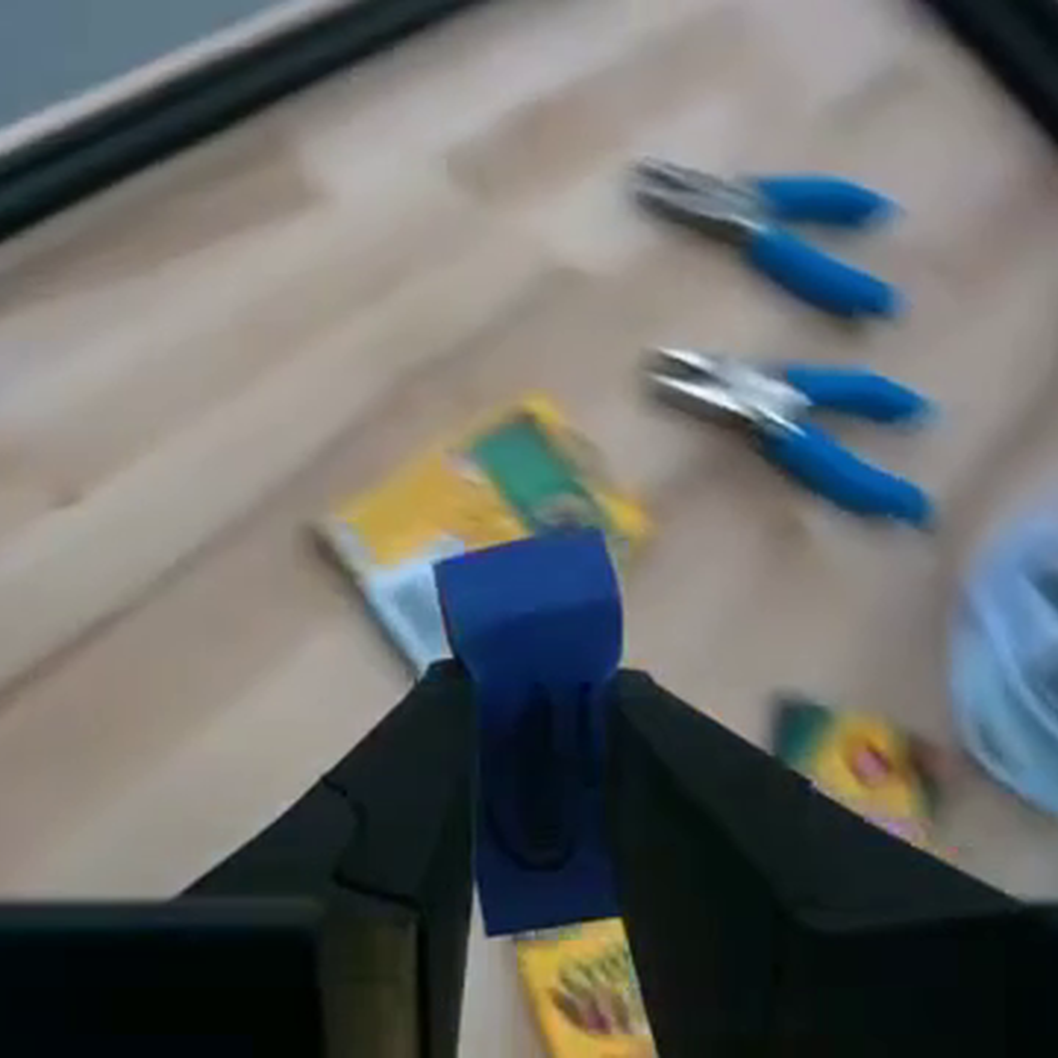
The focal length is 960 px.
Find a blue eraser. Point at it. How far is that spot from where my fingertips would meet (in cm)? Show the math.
Where the fingertips would meet: at (537, 704), depth ≈ 11.0 cm
Blue eraser: at (530, 592), depth ≈ 10.2 cm
Ahead = object depth - fingertip depth = 10.2 - 11.0 = -0.8 cm
Right of the fingertips ≈ -0.1 cm
Down from the fingertips ≈ -1.3 cm
Distance = √(ahead² + right² + down²) = √((-0.8)² + (-0.1)² + (-1.3)²) = 1.5 cm
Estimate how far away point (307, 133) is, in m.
0.397
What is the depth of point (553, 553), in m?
0.105
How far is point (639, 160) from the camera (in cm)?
44.5
